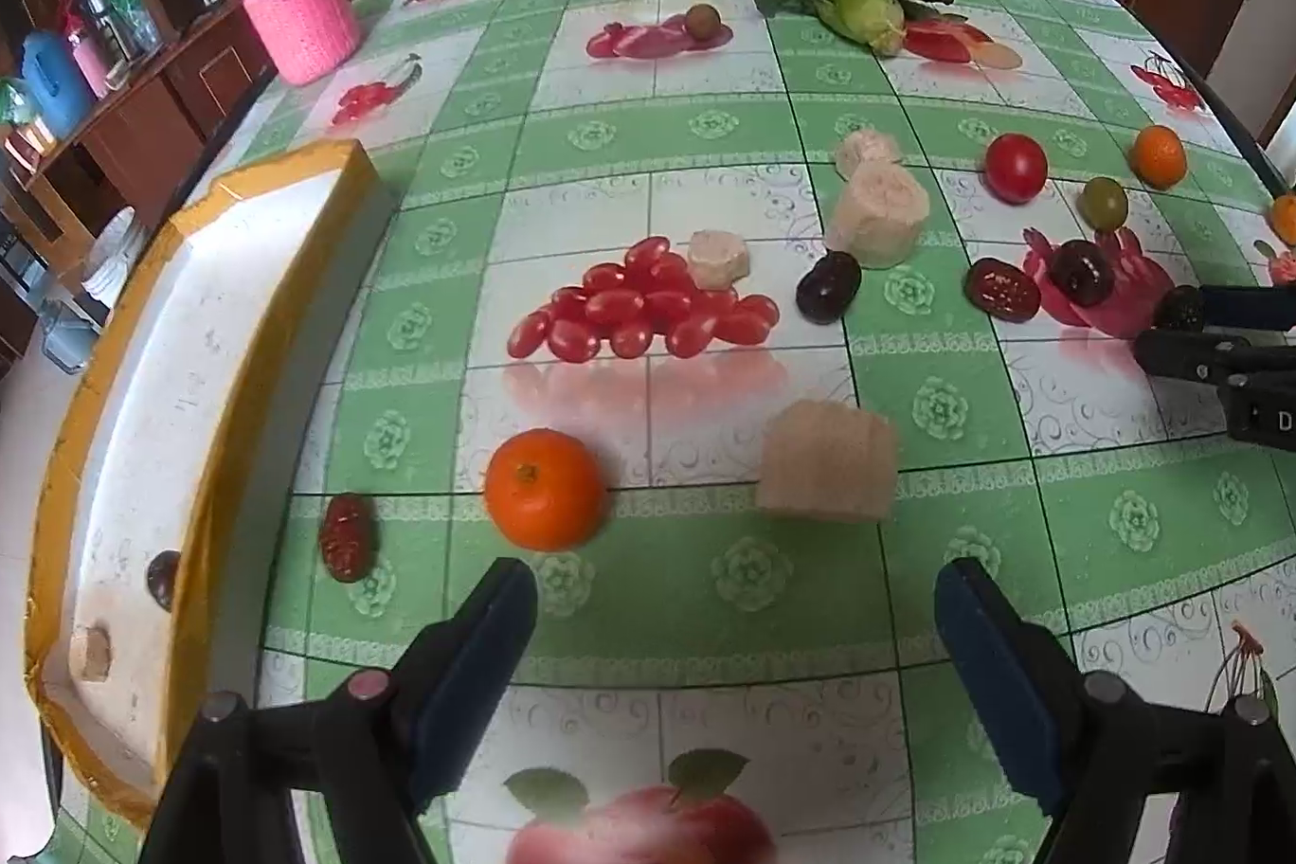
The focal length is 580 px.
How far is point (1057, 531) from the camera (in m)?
0.166
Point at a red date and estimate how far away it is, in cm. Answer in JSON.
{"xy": [347, 534], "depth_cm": 15.4}
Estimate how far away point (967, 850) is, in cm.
12.2
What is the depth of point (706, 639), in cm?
15.5
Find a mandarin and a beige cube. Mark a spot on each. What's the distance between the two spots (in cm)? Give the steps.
Mandarin: pixel (544, 488), depth ≈ 14.8 cm
Beige cube: pixel (826, 460), depth ≈ 14.6 cm
Gap across the image ≈ 7.4 cm
Depth gap = 14.8 − 14.6 = 0.2 cm
Straight-line distance = √(gap across the image² + depth gap²) = √(7.4² + 0.2²) = 7.4 cm
